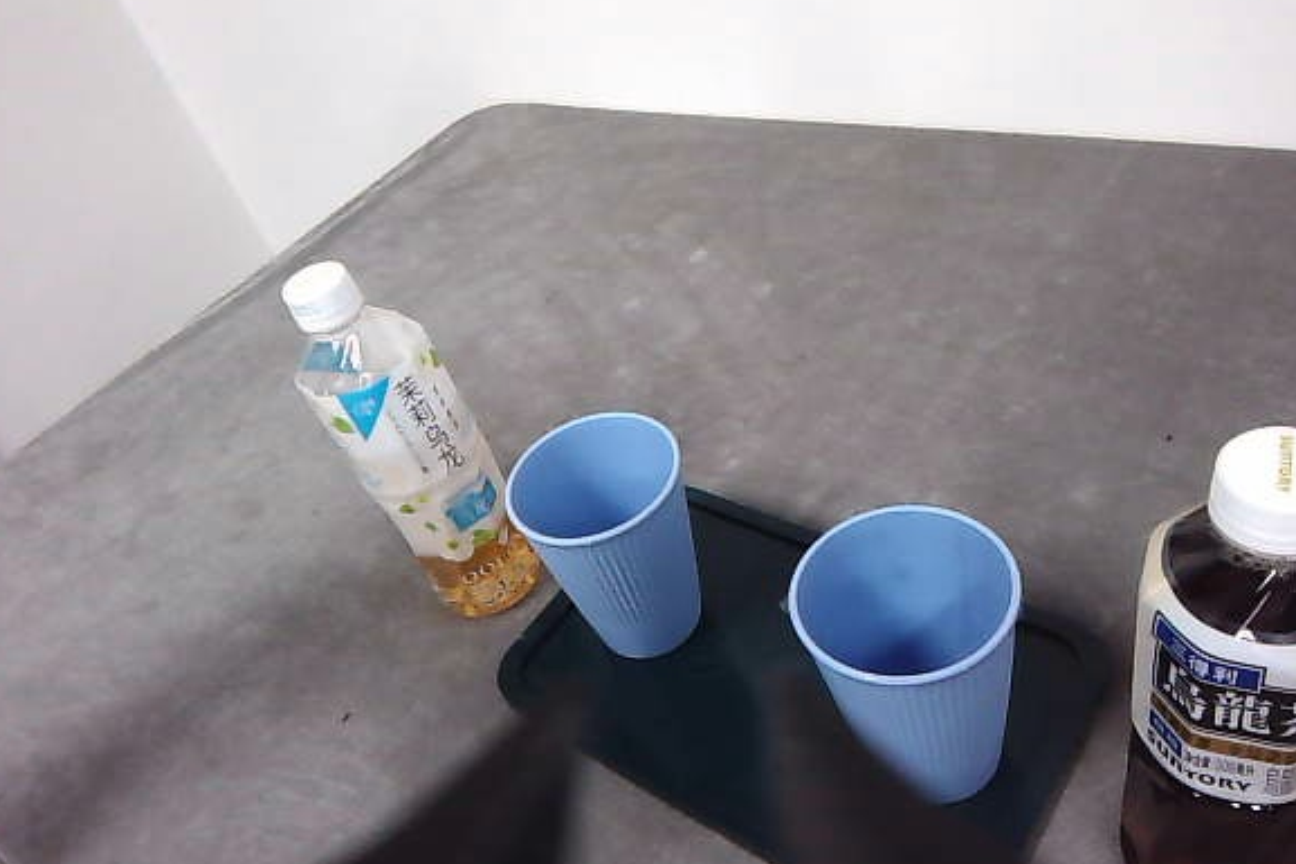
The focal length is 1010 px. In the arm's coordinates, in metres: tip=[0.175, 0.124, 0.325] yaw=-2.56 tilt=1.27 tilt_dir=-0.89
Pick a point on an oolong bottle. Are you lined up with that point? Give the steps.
Oolong bottle: pixel (1249, 692)
Spot straight below the gripper: below the picture
Offset right in the picture ≈ 0.107 m
Offset up in the picture ≈ 0.083 m
Picture right, in the arm's axes = (cos(yaw), sin(yaw)) = (cos(-2.56), sin(-2.56)) = (-0.836, -0.549)
Picture up, in the arm's axes = (-sin(yaw), cos(yaw)) = (0.549, -0.836)
Move = offset right × picture right + offset up × picture up = 0.107 × (-0.836, -0.549) + 0.083 × (0.549, -0.836) = (-0.044, -0.128) m
Target = tip + move = (0.175, 0.124) + (-0.044, -0.128) = (0.131, -0.004) m
Distance to move = √((-0.044)² + (-0.128)²) = 0.135 m
Lined up (within 0.02 m)? 0.135 ≥ 0.02, so no
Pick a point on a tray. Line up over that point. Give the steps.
Tray: pixel (1059, 669)
Spot straight below the gripper: below the picture
Offset right in the picture ≈ 0.091 m
Offset up in the picture ≈ 0.214 m
Picture right, in the arm's axes = (cos(yaw), sin(yaw)) = (cos(-2.56), sin(-2.56)) = (-0.836, -0.549)
Picture up, in the arm's axes = (-sin(yaw), cos(yaw)) = (0.549, -0.836)
Move = offset right × picture right + offset up × picture up = 0.091 × (-0.836, -0.549) + 0.214 × (0.549, -0.836) = (0.041, -0.229) m
Target = tip + move = (0.175, 0.124) + (0.041, -0.229) = (0.216, -0.105) m
Distance to move = √(0.041² + (-0.229)²) = 0.233 m
Already lined up (within 0.02 m)? 0.233 ≥ 0.02, so no
